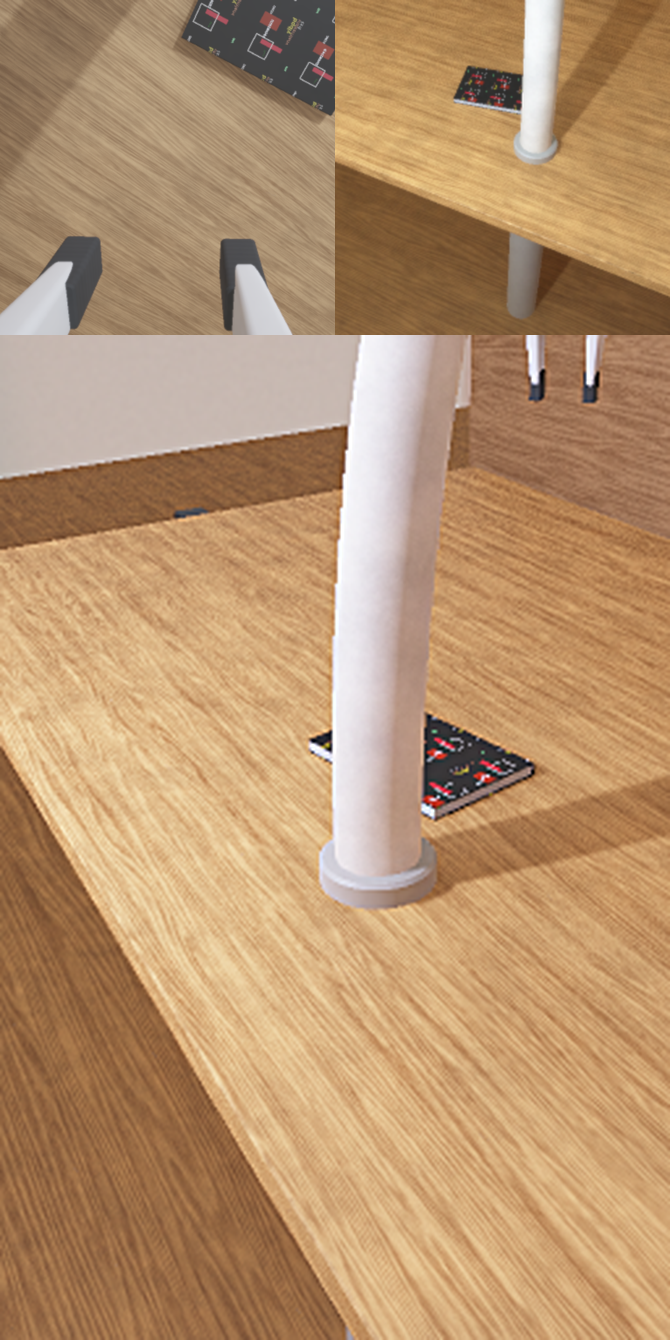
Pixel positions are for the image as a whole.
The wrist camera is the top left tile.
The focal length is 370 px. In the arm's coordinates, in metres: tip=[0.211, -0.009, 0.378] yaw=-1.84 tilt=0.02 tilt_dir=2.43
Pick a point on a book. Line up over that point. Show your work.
Book: at (293, 41)
Where the gripper would land: (192, 99)
Offset right in the image ≈ 0.098 m
Offset up in the image ≈ 0.060 m
Image right, in the arm's axes = (cos(yaw), sin(yaw)) = (cos(-1.84), sin(-1.84)) = (-0.266, -0.964)
Image up, in the arm's axes = (-sin(yaw), cos(yaw)) = (0.964, -0.266)
Move = offset right · image right + offset up · image up = 0.098 · (-0.266, -0.964) + 0.060 · (0.964, -0.266) = (0.032, -0.110) m
Target = tip + move = (0.211, -0.009) + (0.032, -0.110) = (0.243, -0.119) m
Length of the move = √(0.032² + (-0.110)²) = 0.115 m
Already lined up (within 0.02 m)? 0.115 ≥ 0.02, so no
